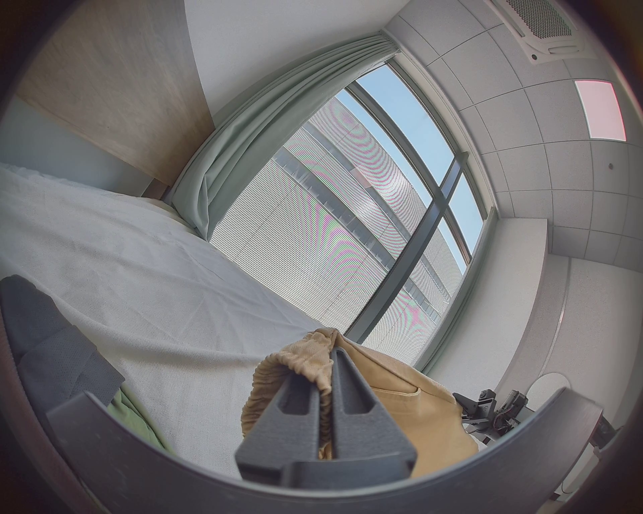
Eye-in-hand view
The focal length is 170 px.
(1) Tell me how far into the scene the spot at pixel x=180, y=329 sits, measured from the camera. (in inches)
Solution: I'd say 8.6 in.
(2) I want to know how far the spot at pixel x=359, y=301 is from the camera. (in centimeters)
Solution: Somewhere near 138.6 cm.
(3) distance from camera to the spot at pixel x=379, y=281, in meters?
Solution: Its depth is about 1.442 m.
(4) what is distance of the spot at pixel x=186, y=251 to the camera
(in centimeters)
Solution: The depth is 49.5 cm.
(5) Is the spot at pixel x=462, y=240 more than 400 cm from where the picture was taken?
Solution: No
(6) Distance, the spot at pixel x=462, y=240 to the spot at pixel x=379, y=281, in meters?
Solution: roughly 1.368 m
